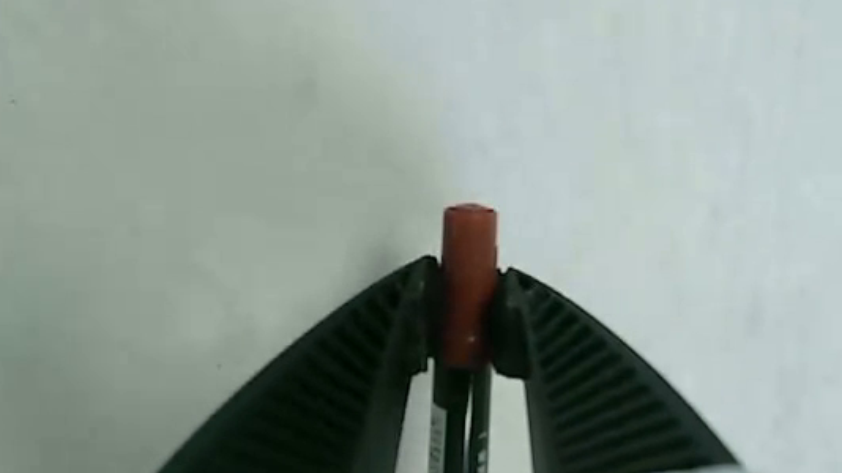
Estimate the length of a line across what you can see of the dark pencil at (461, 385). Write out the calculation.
Actual size ≈ 1.0 cm
Edges: (435, 384), (490, 387)
Size in the image = √((490 - 435)² + (387 - 384)²) = 55 px
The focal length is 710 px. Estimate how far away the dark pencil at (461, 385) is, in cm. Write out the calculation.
Distance = focal length · actual size / size in the image = 710 · 1.0 / 55 = 12.9 cm
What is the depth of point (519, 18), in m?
0.144
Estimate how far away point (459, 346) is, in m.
0.129
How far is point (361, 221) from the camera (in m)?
0.151
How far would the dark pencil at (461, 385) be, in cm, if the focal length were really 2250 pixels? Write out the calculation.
Distance = focal length · actual size / size in the image = 2250 · 1.0 / 55 = 40.9 cm
